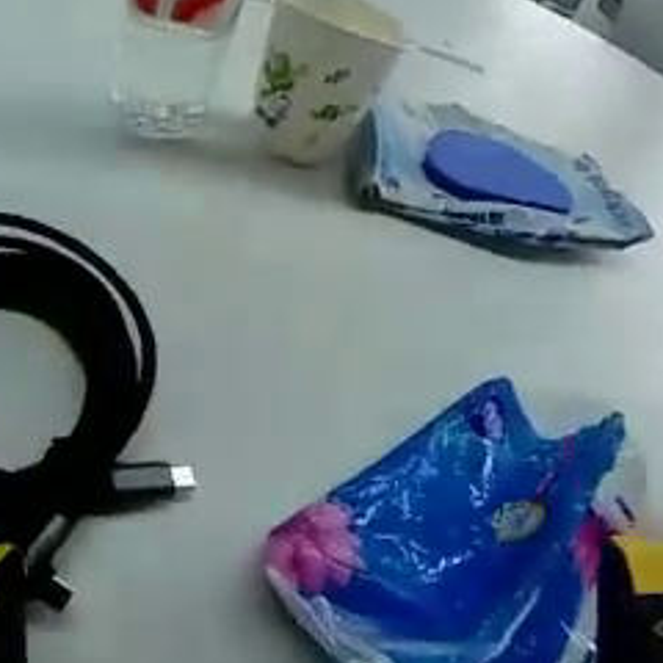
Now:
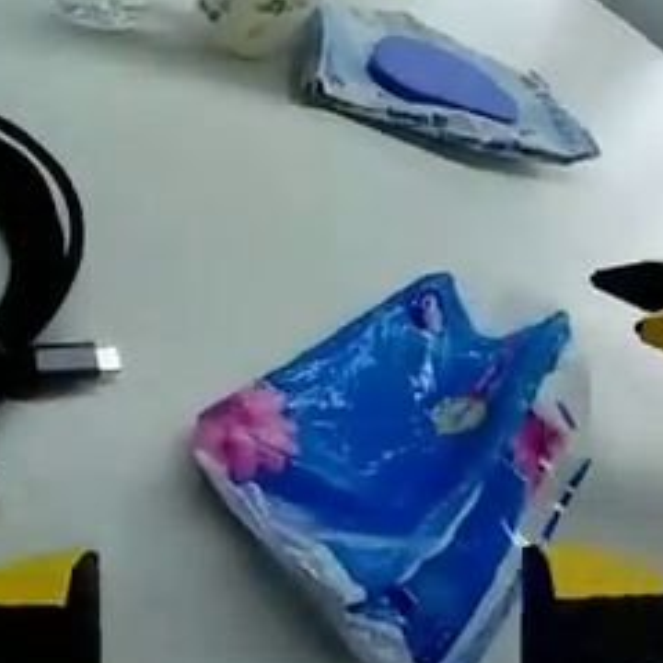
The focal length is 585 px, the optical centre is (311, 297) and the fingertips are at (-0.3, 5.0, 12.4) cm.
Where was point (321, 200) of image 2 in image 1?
[382, 309]
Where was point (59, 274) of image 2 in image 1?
[134, 398]
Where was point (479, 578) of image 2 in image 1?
out of view
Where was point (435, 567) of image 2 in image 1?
out of view
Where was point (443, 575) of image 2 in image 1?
out of view
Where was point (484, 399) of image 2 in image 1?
[544, 503]
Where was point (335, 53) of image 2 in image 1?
[390, 155]
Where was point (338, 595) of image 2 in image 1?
out of view
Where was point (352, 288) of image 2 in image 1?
[410, 397]
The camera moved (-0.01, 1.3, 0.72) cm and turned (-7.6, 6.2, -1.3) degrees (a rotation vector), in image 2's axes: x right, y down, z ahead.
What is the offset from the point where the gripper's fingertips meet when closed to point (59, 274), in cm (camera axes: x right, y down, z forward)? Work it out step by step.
In image 1: (134, 398)
Lens distortion: too large to triangulate
Depth ≈ 15.0 cm
Right of the camera ≈ -6.9 cm
Down from the camera ≈ -0.6 cm
From the fingertips = (right, down, depth) - fingertips = (-6.9, -0.6, 15.0) - (-0.3, 5.0, 12.4) = (-6.6, -5.6, 2.6) cm
Between the fingers? no
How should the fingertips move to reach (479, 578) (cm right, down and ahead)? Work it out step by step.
In image 1: out of view, so can't triangulate
Depth ≈ 15.9 cm
Right of the camera ≈ 5.1 cm
Down from the camera ≈ 8.6 cm
From the fingertips = (right, down, depth) - fingertips = (5.1, 8.6, 15.9) - (-0.3, 5.0, 12.4) = (5.4, 3.6, 3.5) cm
Between the fingers? no
